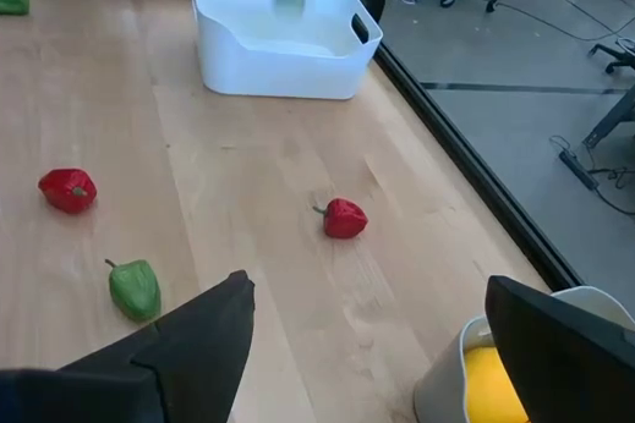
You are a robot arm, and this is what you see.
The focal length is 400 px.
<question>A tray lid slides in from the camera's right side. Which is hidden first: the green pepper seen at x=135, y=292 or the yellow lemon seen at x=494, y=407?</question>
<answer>the yellow lemon</answer>
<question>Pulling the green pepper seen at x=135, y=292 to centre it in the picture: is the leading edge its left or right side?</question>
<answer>right</answer>
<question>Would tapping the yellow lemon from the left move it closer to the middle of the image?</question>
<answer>no</answer>
